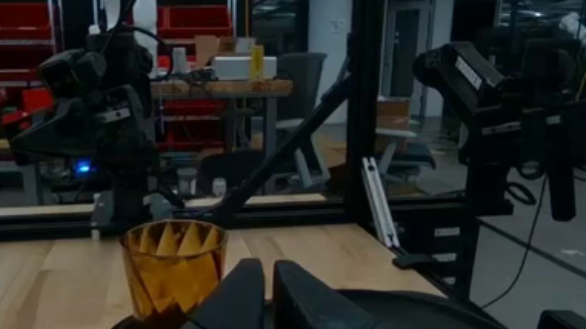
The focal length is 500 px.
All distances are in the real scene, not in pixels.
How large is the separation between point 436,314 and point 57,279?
16.81 inches

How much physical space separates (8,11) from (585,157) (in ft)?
12.20

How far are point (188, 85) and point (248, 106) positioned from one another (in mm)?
507

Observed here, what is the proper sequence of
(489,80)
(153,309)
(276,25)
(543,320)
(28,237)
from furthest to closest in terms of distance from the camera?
1. (276,25)
2. (489,80)
3. (28,237)
4. (543,320)
5. (153,309)

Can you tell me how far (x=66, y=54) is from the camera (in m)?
0.54

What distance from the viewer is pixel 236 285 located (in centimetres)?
8.9

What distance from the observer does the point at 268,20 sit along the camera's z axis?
202.66 inches

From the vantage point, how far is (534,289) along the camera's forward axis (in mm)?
2449

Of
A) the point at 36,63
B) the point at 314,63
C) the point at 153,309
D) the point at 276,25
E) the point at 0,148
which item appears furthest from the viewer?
the point at 276,25

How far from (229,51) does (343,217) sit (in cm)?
197.4

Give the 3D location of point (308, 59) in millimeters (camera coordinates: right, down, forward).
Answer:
(62, -492, 2413)

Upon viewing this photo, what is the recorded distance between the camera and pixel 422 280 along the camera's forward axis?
0.62 m

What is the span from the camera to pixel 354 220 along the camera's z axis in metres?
0.81

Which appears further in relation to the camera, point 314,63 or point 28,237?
point 314,63

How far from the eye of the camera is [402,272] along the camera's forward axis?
24.96 inches

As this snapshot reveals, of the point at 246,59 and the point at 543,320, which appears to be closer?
the point at 543,320

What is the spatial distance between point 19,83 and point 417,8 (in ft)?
12.29

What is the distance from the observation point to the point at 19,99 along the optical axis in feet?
7.01

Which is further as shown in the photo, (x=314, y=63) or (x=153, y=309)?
(x=314, y=63)

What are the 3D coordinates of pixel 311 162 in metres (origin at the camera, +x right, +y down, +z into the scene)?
(0.081, -0.008, 2.503)

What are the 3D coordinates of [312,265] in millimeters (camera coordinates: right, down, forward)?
(24, 131, 648)

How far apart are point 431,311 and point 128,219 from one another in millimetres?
448

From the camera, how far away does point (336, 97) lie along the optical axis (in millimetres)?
778
